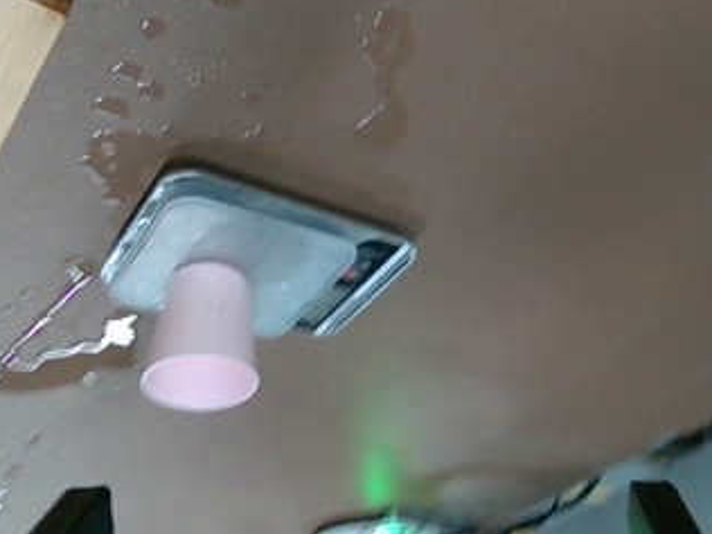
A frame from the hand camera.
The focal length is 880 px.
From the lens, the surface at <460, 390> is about 0.928 metres away.
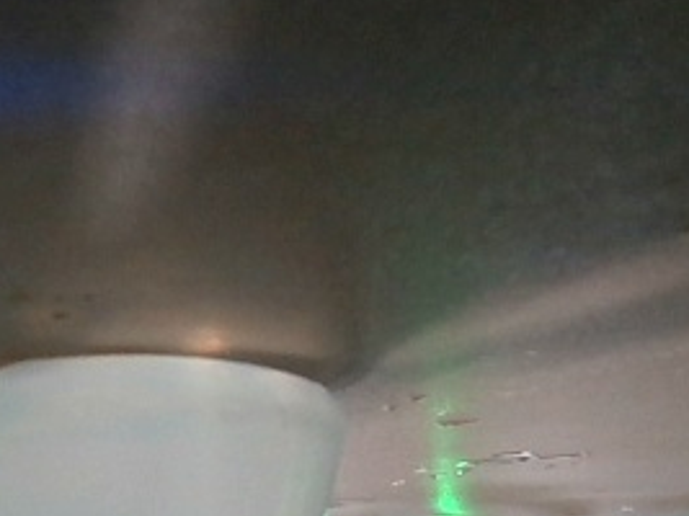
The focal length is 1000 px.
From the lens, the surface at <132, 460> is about 0.110 metres away.
